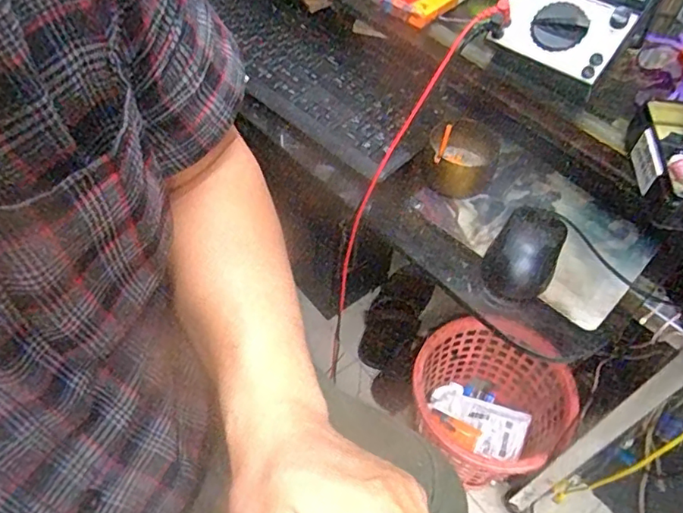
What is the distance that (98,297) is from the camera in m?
0.272

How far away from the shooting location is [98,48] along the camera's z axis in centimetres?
23.8

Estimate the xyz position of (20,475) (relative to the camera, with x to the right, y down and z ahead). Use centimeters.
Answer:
(-16.1, 11.0, 28.2)

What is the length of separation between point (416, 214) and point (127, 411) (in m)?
0.357

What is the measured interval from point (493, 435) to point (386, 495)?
90.1 centimetres

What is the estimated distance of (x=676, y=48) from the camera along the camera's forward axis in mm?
534

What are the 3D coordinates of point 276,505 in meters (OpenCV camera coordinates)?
(-0.028, 0.107, 0.243)

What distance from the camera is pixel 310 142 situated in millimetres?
647

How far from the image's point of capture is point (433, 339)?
0.972 m

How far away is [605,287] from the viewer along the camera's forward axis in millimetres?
544

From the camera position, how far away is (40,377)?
0.268 metres

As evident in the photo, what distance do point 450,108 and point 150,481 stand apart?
461mm

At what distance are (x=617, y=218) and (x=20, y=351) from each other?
1.825 feet

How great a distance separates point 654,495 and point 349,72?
80.1 cm

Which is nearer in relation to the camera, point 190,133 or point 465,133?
point 190,133

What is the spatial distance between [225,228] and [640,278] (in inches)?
16.63

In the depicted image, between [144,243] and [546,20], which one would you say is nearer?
[144,243]

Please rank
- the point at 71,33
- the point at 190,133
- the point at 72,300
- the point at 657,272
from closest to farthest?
the point at 71,33 → the point at 72,300 → the point at 190,133 → the point at 657,272

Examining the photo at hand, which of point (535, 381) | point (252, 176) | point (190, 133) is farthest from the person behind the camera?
point (535, 381)

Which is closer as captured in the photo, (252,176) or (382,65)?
(252,176)

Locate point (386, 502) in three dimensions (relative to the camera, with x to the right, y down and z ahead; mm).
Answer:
(19, 103, 236)

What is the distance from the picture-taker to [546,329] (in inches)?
20.99

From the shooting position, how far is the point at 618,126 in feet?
1.642
